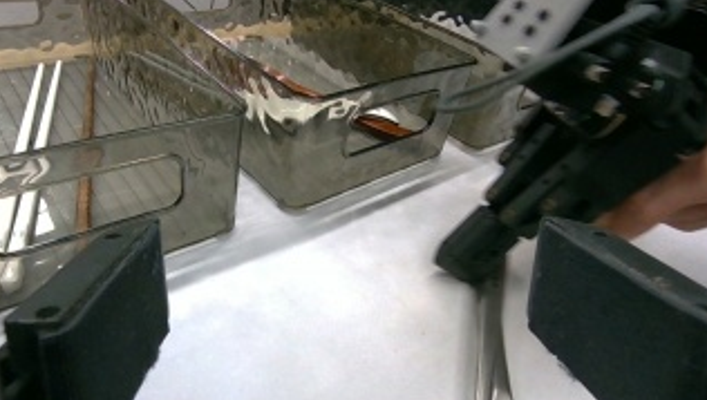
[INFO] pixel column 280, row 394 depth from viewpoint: 19.7 cm
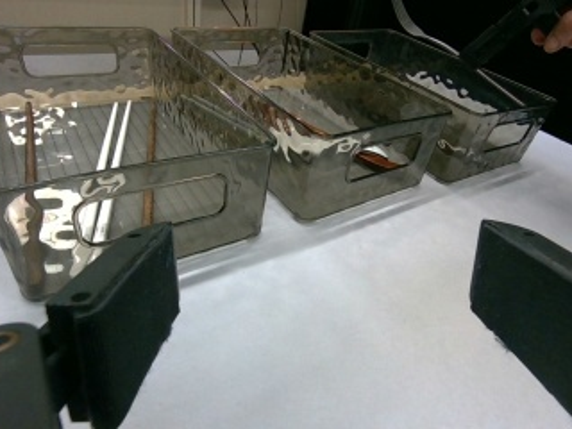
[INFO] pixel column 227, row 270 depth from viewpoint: 25.4 cm
